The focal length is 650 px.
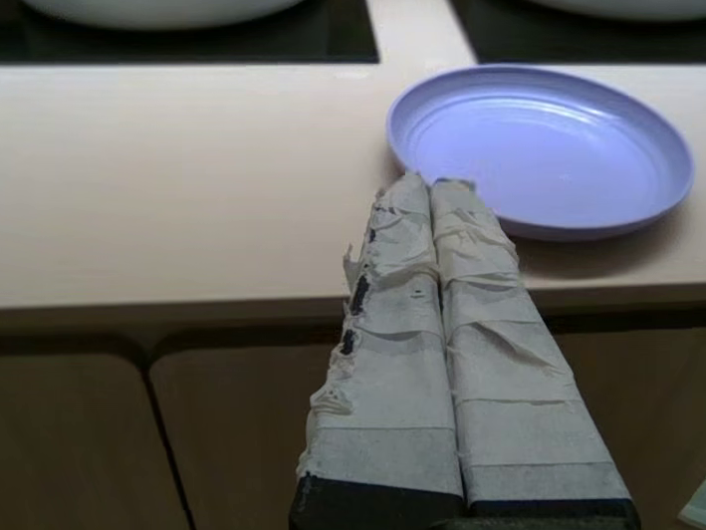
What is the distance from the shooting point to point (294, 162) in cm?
43.6

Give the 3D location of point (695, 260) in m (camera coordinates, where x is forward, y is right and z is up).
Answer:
(0.369, 0.200, 0.003)

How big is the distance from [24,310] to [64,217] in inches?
2.85

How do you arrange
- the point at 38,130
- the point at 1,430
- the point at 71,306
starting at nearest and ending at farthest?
the point at 71,306, the point at 1,430, the point at 38,130

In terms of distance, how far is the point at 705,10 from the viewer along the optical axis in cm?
60.5

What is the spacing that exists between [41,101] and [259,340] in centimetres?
27.3

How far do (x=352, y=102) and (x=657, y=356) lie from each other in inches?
11.02

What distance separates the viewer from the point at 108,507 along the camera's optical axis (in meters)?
0.465

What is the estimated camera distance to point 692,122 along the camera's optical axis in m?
0.488

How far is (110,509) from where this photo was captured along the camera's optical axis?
1.532 feet

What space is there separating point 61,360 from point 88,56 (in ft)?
0.967

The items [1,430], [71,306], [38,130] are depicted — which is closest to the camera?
[71,306]

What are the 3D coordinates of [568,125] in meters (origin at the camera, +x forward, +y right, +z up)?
(0.461, 0.157, 0.102)

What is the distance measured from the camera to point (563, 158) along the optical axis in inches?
16.96

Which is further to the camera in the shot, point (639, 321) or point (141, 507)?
point (141, 507)

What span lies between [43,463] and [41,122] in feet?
0.770

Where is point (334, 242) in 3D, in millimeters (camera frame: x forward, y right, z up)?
(379, -10, 13)

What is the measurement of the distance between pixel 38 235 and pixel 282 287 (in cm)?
15.0

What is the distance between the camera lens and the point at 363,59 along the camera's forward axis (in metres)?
0.546

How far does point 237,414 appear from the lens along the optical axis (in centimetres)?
40.4

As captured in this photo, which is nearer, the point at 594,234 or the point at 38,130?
the point at 594,234

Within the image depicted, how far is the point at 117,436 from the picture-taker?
40.9 centimetres

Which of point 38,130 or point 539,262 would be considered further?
point 38,130
